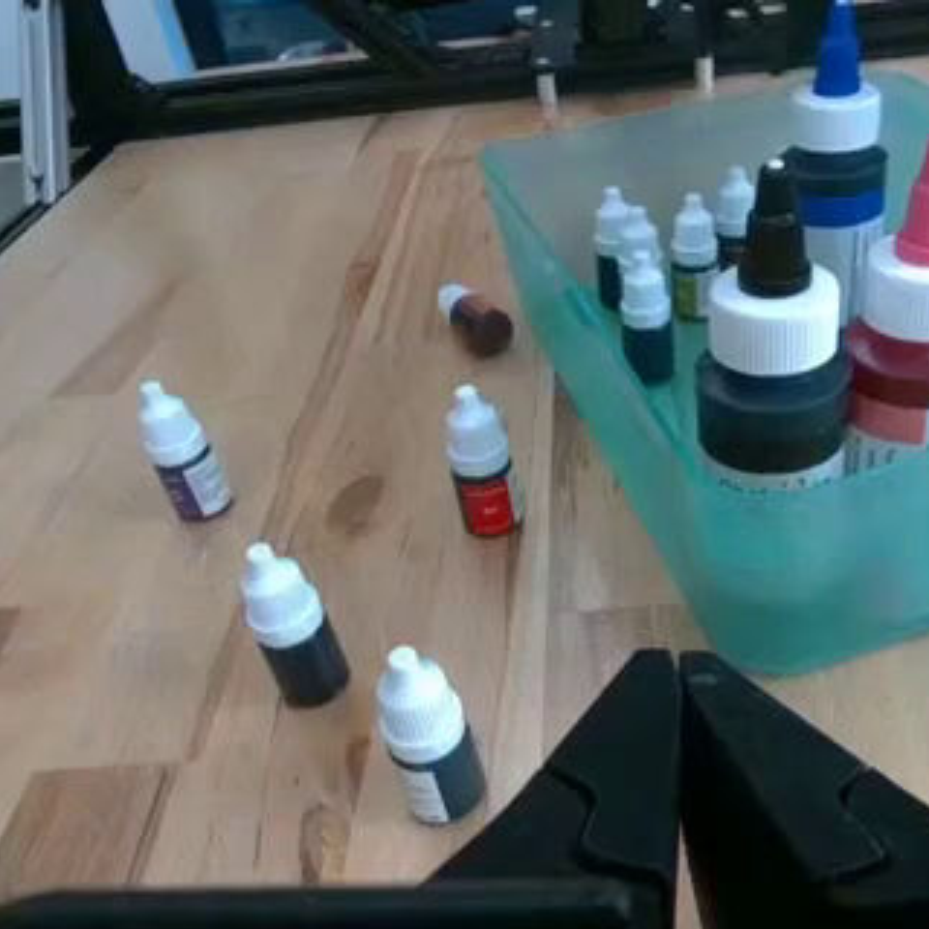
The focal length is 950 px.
If a grayscale depth render shows close things white and distant things black, which would be whiter, the blue-capped bottle at pixel (840,158) or the white cap at pixel (419,706)?
Answer:
The white cap
If the image were displayed upside down on a monitor, which of the blue-capped bottle at pixel (840,158) or the white cap at pixel (419,706) would a viewer see further down the screen?
Answer:
The blue-capped bottle
To make the white cap at pixel (419,706) bump the blue-capped bottle at pixel (840,158) by a sideways shove, should the shove go leftward or rightward, as the camera sees it?
Answer:
Rightward
To grab the blue-capped bottle at pixel (840,158) from the side while staying clear of the white cap at pixel (419,706), approach from its left or right side, camera's view?
Answer:
Right
A graduated filter darkens the photo progressively toward its top edge. Which of the white cap at pixel (419,706) or the blue-capped bottle at pixel (840,158) gets darkened more?
Answer:
The blue-capped bottle
With the camera held level facing north, which way from centre lies the teal bin at pixel (825,570), east or west?
Answer:
East
